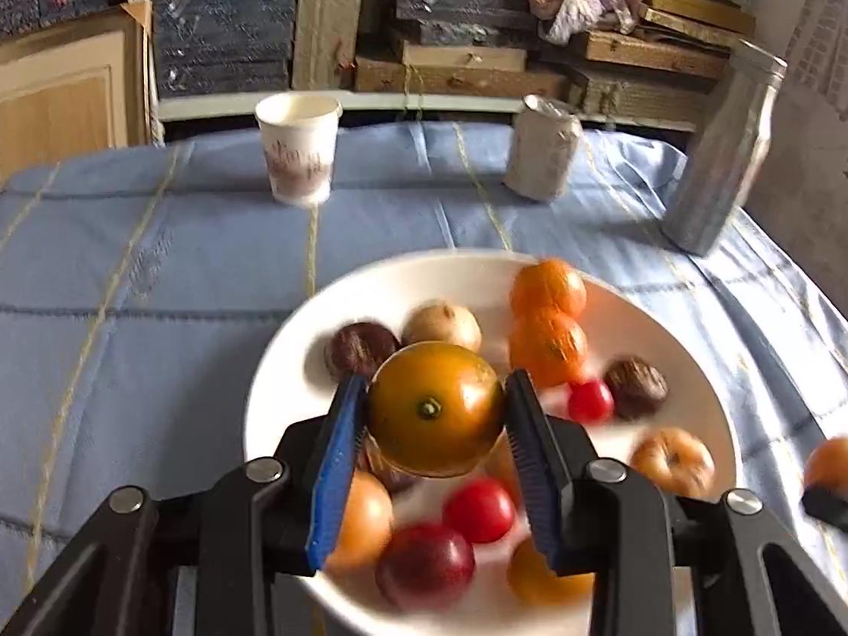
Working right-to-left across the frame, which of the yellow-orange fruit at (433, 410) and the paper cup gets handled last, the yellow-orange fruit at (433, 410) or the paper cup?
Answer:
The paper cup.
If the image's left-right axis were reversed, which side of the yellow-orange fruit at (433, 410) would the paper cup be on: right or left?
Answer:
Right.
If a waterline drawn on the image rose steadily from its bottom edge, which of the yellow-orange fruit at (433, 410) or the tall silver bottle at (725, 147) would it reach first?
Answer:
The yellow-orange fruit.
